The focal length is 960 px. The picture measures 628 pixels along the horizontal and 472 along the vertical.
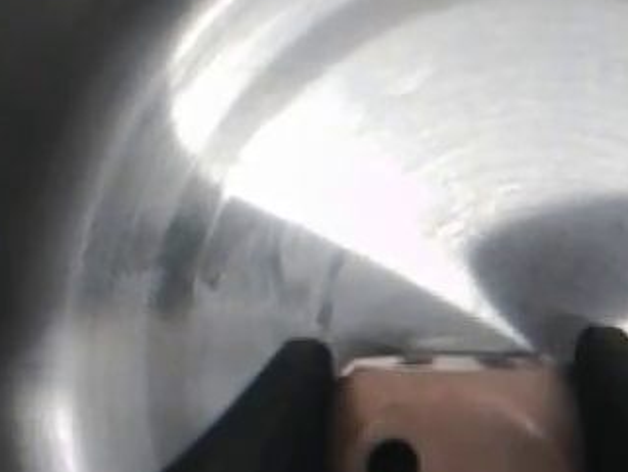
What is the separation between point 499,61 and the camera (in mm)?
130

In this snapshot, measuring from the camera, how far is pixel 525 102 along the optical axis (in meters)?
0.129

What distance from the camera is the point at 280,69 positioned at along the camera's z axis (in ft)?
0.450

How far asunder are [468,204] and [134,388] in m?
0.053

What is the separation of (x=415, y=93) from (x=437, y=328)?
33 millimetres

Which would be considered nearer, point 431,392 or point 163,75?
point 431,392

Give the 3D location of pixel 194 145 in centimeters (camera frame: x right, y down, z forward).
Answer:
(-1.7, -1.3, 13.9)

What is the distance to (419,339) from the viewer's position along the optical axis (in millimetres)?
132

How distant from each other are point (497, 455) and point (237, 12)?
77 mm

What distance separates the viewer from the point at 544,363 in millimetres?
109

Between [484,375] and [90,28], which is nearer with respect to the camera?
[484,375]

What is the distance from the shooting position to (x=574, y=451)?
0.277 feet

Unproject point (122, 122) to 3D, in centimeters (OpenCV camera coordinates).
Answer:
(-2.7, -1.6, 13.9)

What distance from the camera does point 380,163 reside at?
0.439 ft

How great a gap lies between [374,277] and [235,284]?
20mm

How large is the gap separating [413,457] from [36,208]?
7.0 centimetres

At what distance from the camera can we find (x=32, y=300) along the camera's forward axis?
13.6cm

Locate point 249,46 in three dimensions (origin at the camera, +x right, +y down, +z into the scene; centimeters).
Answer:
(-0.9, -2.7, 13.8)

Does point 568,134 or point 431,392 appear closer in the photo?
point 431,392

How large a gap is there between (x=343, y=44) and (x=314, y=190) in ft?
0.070

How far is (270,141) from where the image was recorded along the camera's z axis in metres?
0.137
